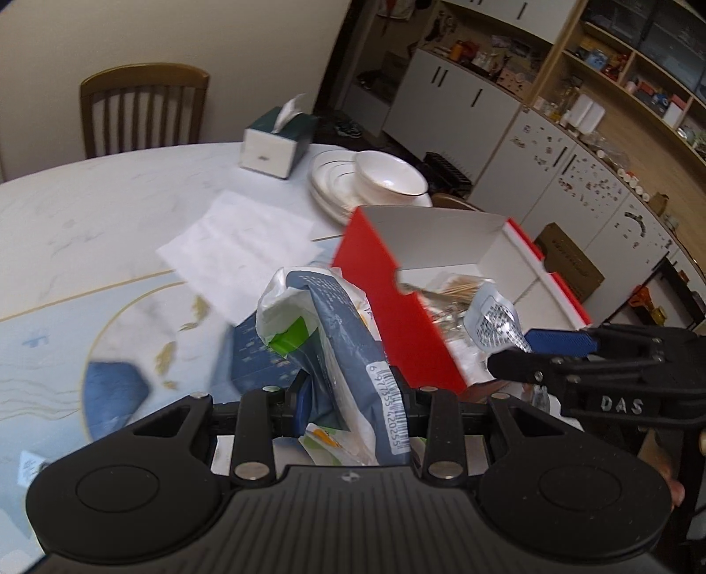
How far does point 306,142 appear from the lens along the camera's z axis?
556 mm

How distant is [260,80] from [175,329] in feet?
3.675

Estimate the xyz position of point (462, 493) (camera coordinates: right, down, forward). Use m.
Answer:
(0.021, 0.038, 0.052)

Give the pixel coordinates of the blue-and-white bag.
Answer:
(340, 349)

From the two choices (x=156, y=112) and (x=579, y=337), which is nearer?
(x=579, y=337)

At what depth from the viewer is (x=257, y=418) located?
0.082 metres

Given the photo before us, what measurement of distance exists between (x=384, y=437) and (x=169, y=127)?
121.5 cm

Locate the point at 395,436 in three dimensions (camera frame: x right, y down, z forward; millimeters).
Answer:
(14, 44, 96)

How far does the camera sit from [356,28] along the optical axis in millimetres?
2283

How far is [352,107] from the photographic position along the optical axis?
2718mm

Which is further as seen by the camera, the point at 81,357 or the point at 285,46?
the point at 285,46

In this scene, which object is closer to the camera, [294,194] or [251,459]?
[251,459]

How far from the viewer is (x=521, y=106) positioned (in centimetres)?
156.6

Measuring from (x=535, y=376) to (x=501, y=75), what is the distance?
2.376 metres

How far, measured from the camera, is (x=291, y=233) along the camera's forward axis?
43.0 centimetres

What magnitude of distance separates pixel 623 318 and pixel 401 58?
2.435 metres

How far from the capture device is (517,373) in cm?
16.8

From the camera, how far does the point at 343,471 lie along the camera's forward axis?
0.198 ft
